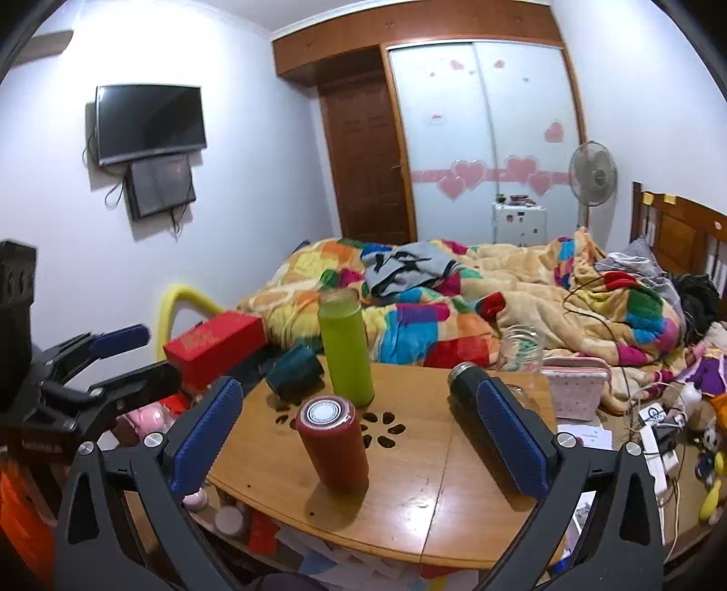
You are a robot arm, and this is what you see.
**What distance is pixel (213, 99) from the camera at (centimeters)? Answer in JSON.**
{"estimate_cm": 135.6}

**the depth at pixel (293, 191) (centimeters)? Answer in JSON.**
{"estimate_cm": 238.6}

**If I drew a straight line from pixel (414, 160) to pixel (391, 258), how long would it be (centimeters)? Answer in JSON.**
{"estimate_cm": 146.5}

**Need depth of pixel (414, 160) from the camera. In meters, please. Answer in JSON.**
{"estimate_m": 2.046}

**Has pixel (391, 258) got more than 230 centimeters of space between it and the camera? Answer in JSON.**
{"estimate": false}

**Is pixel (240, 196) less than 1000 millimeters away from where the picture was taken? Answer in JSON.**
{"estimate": false}

